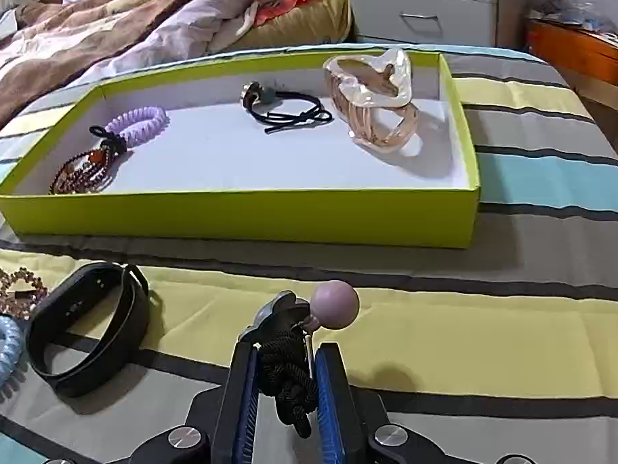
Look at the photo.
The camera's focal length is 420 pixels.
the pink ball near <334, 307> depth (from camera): 0.12 metres
